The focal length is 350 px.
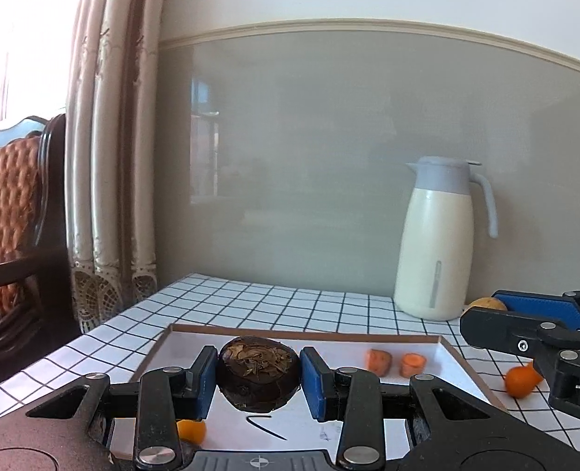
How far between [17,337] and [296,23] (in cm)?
92.7

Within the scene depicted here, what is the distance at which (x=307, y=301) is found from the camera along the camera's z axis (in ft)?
2.046

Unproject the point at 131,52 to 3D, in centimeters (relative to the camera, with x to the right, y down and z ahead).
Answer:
(-33.6, -41.6, 63.9)

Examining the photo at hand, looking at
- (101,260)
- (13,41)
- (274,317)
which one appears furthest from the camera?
(13,41)

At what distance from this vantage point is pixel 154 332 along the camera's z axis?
455mm

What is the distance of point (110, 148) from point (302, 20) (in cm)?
48.8

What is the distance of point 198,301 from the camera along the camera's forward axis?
589 mm

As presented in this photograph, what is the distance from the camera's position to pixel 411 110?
25.00 inches

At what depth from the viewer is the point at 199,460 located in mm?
55

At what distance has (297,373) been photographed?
12.5cm

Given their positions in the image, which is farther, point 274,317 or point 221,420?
point 274,317

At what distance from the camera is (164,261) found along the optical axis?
78.7 centimetres

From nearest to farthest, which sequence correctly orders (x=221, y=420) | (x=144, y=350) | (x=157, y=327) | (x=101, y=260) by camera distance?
(x=221, y=420), (x=144, y=350), (x=157, y=327), (x=101, y=260)

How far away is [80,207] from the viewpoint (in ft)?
2.093

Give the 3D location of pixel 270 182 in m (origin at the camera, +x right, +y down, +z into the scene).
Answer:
(-0.039, -0.109, 0.713)

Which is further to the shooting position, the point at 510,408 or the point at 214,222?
the point at 214,222

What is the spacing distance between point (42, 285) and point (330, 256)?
652 mm

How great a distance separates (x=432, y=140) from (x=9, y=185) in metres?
1.009

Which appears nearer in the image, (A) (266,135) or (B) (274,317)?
(B) (274,317)

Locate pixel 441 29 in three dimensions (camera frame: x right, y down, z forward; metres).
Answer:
(0.325, -0.442, 0.593)

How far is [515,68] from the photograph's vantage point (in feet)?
1.862

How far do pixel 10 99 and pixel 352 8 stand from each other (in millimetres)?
1316

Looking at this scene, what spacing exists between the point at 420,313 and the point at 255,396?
1.654ft
